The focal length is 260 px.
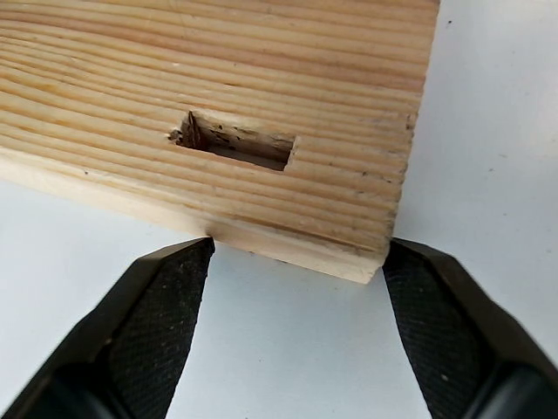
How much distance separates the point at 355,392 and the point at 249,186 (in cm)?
7.5

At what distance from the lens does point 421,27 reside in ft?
0.328

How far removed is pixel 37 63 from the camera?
105 mm

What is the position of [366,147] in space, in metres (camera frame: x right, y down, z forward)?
(0.026, -0.026, 0.086)

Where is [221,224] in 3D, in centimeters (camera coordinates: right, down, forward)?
(-2.2, -0.1, 8.8)

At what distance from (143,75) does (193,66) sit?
0.063ft

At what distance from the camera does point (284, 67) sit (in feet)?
0.322

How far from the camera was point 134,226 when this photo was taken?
0.112 m

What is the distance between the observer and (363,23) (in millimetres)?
102

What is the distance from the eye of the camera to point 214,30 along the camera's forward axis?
0.104m

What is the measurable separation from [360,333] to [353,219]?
0.141ft

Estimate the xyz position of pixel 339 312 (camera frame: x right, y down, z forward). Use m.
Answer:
(0.019, 0.031, 0.096)

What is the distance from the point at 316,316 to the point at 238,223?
0.147ft

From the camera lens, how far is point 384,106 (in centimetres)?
9.0

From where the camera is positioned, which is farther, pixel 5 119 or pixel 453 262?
pixel 5 119

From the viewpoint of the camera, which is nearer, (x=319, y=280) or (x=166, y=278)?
(x=166, y=278)

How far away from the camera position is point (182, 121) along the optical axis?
0.093 metres

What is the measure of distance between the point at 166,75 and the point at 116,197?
0.049m

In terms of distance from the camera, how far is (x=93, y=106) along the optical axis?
0.098 meters

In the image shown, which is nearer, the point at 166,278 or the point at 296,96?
the point at 166,278

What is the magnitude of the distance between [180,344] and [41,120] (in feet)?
0.314
